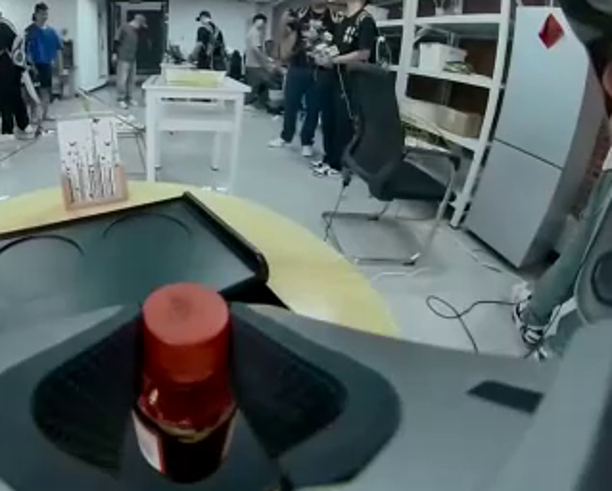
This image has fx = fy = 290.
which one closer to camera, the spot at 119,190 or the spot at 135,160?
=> The spot at 119,190.
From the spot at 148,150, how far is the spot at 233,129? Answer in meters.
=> 0.5 m.
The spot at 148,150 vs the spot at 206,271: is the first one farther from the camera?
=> Yes.
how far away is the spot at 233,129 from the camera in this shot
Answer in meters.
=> 1.5 m.
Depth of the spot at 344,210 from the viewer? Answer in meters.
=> 2.2 m.
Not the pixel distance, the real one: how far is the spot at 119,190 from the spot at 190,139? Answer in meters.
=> 2.9 m.
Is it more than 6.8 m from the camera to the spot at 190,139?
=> No.
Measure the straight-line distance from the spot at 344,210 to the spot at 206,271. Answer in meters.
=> 2.0 m.
